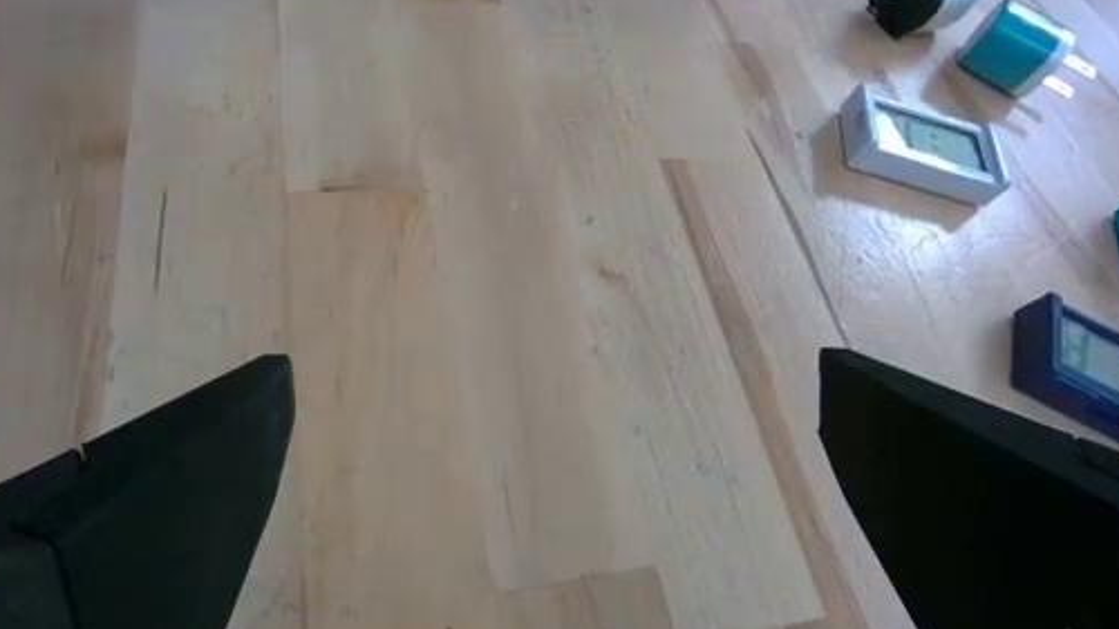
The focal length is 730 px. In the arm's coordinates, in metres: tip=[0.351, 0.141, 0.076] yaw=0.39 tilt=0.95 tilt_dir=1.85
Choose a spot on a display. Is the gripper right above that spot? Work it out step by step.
Display: pixel (1093, 372)
Spot straight below the gripper: (488, 540)
Error right in the picture ≈ 0.206 m
Error up in the picture ≈ 0.061 m
Picture right, in the arm's axes = (cos(yaw), sin(yaw)) = (cos(0.39), sin(0.39)) = (0.925, 0.380)
Picture up, in the arm's axes = (-sin(yaw), cos(yaw)) = (-0.380, 0.925)
Move = error right × picture right + error up × picture up = 0.206 × (0.925, 0.380) + 0.061 × (-0.380, 0.925) = (0.167, 0.135) m
New position = tip + move = (0.351, 0.141) + (0.167, 0.135) = (0.518, 0.276) m
Distance to move = √(0.167² + 0.135²) = 0.215 m
Lined up (within 0.02 m)? 0.215 ≥ 0.02, so no
